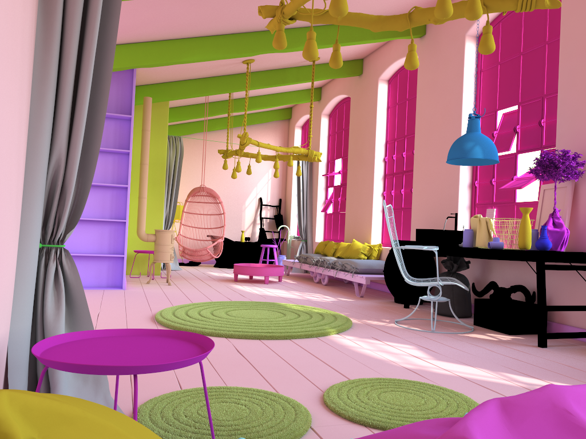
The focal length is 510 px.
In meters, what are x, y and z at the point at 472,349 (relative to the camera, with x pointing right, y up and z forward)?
(1.44, -1.00, 4.07)

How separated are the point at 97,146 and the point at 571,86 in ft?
14.8

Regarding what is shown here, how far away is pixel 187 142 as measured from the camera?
12445 mm

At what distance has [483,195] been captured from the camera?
6356 millimetres

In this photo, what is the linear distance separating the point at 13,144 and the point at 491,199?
5.50 metres

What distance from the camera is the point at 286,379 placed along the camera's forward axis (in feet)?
9.81

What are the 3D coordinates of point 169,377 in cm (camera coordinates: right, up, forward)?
(-71, -88, 292)

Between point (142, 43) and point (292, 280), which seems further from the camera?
point (292, 280)

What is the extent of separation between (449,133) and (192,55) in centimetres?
347

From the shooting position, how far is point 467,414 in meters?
1.16

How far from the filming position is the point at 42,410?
0.59 m

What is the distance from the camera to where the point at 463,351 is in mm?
3981

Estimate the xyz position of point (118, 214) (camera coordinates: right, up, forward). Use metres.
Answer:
(-2.40, 0.15, 6.99)

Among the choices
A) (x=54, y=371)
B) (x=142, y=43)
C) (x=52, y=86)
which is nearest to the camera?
(x=54, y=371)

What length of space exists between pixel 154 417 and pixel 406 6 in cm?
627

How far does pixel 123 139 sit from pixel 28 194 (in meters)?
5.04

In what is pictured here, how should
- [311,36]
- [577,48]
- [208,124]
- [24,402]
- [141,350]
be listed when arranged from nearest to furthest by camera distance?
[24,402] → [141,350] → [311,36] → [577,48] → [208,124]

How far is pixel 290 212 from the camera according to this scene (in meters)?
12.8

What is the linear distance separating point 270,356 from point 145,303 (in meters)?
2.65

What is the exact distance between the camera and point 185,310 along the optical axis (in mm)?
5024

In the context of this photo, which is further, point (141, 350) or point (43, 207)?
point (43, 207)

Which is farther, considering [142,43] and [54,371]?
[142,43]

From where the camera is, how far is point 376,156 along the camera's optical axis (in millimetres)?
8704
